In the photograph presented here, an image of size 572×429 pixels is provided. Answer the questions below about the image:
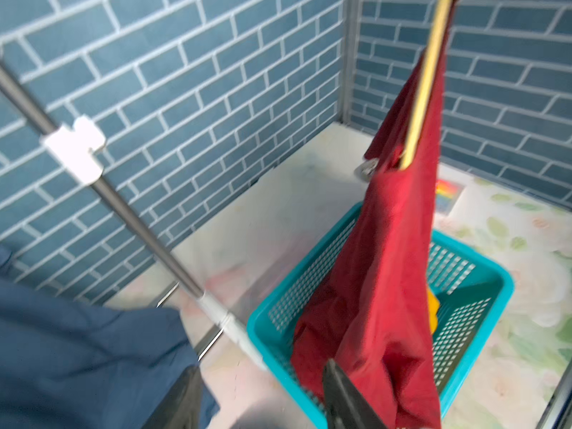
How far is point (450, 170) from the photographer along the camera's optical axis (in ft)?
2.264

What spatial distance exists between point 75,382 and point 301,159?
2.318ft

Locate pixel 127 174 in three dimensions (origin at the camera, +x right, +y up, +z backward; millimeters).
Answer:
(-319, 74, -456)

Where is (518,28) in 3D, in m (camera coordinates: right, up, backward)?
(0.430, 0.324, -0.524)

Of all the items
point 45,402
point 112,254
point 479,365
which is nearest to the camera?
point 45,402

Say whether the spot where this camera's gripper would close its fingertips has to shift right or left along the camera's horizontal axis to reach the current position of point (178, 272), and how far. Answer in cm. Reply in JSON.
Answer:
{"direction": "left", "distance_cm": 17.6}

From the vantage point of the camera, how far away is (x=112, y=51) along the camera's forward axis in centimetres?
36.2

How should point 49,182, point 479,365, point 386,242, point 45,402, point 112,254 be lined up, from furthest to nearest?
point 112,254, point 479,365, point 49,182, point 45,402, point 386,242

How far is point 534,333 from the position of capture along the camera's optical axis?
44.0 cm

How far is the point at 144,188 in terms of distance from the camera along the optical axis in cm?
49.6

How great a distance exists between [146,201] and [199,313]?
0.262m

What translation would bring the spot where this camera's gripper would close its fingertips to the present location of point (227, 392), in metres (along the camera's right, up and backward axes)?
(-0.095, -0.241, -0.312)

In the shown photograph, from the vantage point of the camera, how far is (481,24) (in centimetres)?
55.2

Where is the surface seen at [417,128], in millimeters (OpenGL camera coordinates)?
(77, 47, -156)

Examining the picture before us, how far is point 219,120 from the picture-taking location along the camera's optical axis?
0.569m

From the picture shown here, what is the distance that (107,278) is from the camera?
51.0 cm

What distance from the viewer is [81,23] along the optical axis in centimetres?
32.4

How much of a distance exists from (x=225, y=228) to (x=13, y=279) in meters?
0.417

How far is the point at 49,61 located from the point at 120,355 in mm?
455

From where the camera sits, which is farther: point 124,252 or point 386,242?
point 124,252

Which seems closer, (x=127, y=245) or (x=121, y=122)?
(x=121, y=122)

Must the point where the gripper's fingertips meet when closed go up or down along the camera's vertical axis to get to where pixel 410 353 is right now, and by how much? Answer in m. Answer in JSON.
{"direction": "down", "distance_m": 0.081}

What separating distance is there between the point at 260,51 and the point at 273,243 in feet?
1.383

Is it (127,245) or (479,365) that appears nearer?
(479,365)

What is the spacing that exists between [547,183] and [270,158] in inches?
26.04

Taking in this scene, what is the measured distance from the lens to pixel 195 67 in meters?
0.475

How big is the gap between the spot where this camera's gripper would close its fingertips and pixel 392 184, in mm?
124
